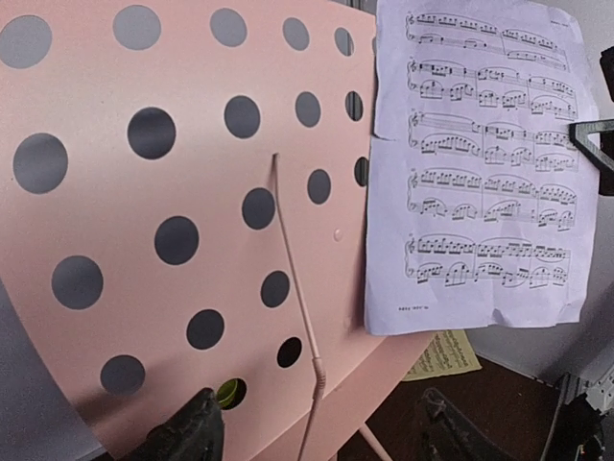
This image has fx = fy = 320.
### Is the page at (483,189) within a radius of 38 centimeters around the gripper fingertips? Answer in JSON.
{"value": true}

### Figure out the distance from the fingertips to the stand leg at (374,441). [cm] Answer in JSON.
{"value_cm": 37.0}

